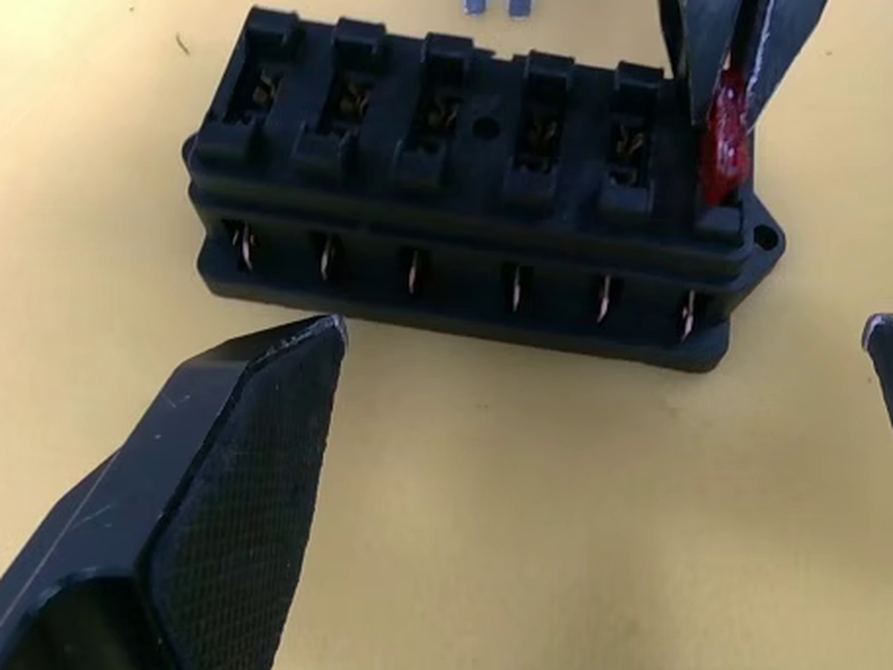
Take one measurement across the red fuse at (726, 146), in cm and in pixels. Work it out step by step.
True size ≈ 2.0 cm
Opposite edges: (726, 67), (726, 200)
Size in the image = 200 − 67 = 133 px
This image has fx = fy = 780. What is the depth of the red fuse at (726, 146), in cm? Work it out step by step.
Distance from the camera = focal length × true size ÷ size in the image = 780 × 2.0 ÷ 133 = 11.7 cm
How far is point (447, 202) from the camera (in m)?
0.12
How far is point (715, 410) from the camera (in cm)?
13.3
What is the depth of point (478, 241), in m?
0.12
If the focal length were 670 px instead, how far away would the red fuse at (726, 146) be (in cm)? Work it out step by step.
Distance from the camera = focal length × true size ÷ size in the image = 670 × 2.0 ÷ 133 = 10.1 cm
